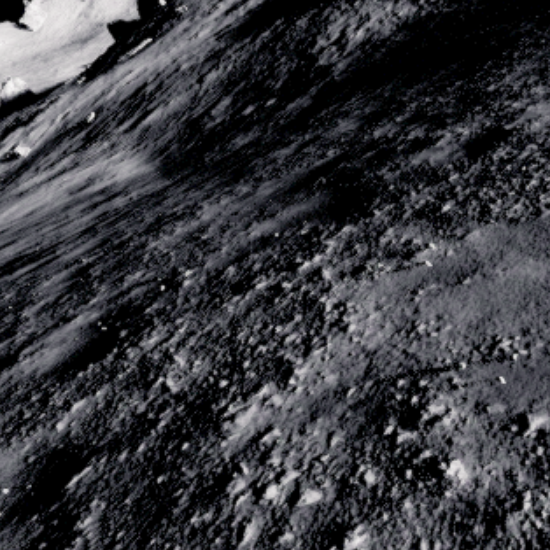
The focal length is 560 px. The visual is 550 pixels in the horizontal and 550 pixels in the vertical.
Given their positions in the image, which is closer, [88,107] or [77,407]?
[77,407]

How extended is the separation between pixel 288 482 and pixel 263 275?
201cm

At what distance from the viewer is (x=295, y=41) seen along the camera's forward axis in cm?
2156

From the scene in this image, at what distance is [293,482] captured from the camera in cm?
167

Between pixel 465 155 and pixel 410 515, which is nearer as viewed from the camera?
pixel 410 515

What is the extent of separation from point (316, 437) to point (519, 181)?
2.31 metres

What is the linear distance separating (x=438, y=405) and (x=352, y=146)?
5371 mm

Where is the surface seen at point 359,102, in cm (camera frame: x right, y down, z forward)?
(150, -296, 1060)

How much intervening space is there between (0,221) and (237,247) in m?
13.6

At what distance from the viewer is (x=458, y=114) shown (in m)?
6.02

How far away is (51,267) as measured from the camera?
720 cm

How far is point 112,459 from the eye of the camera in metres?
2.15

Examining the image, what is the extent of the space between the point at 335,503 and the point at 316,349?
0.94m

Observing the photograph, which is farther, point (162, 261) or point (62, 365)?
point (162, 261)

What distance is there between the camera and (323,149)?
24.4 ft

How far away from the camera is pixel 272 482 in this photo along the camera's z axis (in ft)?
5.58

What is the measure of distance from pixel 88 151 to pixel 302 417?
894 inches

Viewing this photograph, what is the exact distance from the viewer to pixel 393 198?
409cm

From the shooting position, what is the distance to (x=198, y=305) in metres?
3.51

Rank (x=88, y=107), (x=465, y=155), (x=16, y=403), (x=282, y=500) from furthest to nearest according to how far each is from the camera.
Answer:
(x=88, y=107)
(x=465, y=155)
(x=16, y=403)
(x=282, y=500)

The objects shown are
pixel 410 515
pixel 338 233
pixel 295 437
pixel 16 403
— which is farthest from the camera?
pixel 338 233

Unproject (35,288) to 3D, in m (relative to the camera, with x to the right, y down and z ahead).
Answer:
(-2.63, 0.18, 6.18)

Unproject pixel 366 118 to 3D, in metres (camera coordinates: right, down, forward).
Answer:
(1.30, -2.15, 8.45)
